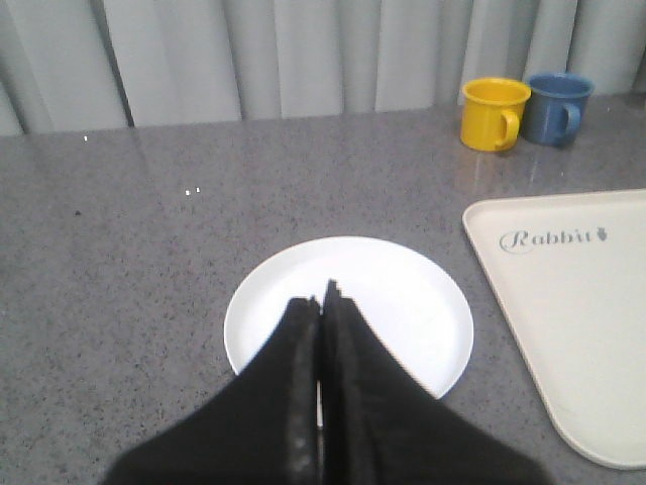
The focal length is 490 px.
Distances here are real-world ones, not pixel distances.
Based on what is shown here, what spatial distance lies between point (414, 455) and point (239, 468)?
0.069 ft

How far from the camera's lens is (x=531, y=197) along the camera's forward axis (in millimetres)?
497

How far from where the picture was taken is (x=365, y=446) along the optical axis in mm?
66

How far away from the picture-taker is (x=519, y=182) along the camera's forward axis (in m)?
0.548

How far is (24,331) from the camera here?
1.344 feet

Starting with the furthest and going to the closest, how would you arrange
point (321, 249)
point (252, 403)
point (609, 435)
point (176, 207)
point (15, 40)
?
1. point (15, 40)
2. point (176, 207)
3. point (321, 249)
4. point (609, 435)
5. point (252, 403)

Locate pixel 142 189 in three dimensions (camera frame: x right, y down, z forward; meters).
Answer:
(-0.211, -0.036, 0.580)

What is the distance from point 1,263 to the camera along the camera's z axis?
483mm

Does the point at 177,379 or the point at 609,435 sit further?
the point at 177,379

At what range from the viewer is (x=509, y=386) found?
1.131 ft

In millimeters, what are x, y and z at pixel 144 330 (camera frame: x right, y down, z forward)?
(-145, 90, 403)

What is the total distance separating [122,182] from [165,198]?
0.072m

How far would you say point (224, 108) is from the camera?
703 millimetres

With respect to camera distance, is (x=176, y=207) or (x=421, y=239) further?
(x=176, y=207)

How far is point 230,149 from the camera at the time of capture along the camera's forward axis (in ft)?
2.131

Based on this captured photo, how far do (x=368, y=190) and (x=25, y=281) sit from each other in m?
0.350

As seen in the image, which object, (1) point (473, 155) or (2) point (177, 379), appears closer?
(2) point (177, 379)

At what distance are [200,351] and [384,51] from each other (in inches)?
18.15

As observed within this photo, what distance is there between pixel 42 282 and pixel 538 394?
1.394ft

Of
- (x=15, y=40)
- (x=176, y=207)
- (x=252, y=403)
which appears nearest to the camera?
(x=252, y=403)

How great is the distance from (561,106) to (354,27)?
10.87 inches

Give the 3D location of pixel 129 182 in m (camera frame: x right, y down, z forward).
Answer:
(-0.232, -0.045, 0.594)

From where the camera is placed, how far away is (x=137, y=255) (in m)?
0.482
